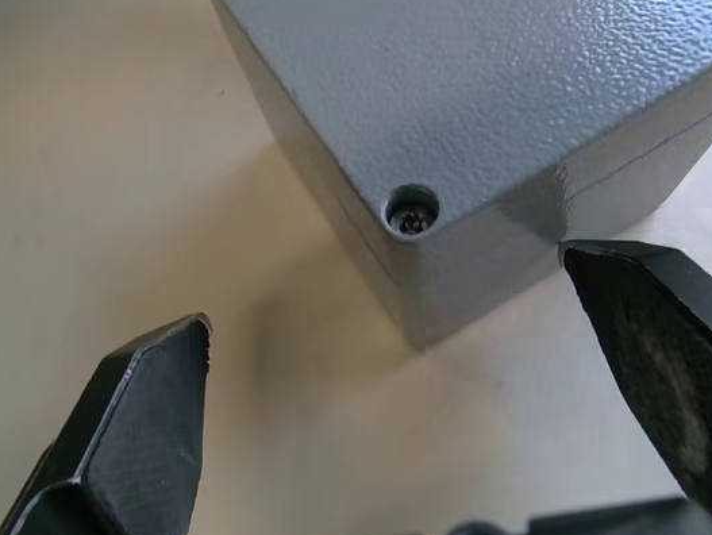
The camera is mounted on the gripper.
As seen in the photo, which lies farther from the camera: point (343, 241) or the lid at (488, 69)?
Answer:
point (343, 241)
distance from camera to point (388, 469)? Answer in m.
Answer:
0.106 m
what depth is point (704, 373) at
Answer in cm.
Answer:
6.7 cm
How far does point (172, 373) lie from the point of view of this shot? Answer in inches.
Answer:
3.4 in
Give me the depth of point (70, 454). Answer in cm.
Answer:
6.3 cm
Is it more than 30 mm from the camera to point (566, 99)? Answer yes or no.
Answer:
yes
